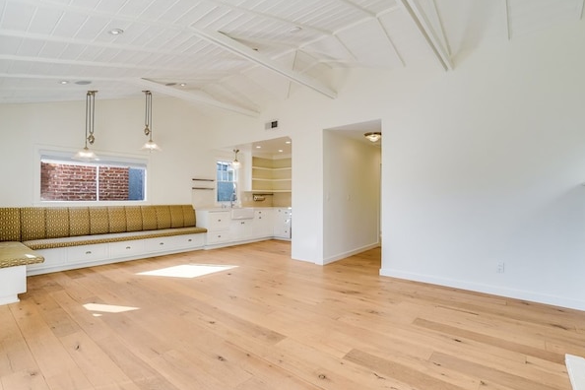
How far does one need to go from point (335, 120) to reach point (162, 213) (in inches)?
154

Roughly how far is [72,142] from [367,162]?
5.58 metres

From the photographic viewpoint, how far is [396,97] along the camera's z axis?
429 centimetres

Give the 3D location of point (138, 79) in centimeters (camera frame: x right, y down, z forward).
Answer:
(-222, -166, 420)

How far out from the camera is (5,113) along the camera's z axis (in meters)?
4.35

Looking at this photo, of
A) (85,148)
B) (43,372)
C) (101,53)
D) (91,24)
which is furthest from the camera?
(85,148)

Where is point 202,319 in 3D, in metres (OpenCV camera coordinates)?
(-0.85, 1.18, 2.74)

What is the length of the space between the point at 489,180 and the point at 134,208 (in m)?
5.82

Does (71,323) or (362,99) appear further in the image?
(362,99)

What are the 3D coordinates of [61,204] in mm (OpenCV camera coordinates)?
(-4032, 167, 5015)

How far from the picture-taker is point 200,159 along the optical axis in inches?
277

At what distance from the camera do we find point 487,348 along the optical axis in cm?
229

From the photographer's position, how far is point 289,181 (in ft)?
27.6

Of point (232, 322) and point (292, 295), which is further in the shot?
point (292, 295)

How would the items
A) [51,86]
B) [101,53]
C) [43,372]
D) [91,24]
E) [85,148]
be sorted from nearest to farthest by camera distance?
[43,372] < [91,24] < [101,53] < [51,86] < [85,148]

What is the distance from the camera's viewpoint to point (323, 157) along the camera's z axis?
503 centimetres

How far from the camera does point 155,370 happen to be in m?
1.91

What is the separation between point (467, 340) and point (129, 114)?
6.37m

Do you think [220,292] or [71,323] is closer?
[71,323]

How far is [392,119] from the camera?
4329 millimetres

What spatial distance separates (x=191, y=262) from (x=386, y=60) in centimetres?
443

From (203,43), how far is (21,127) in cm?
350

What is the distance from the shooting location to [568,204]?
319 centimetres
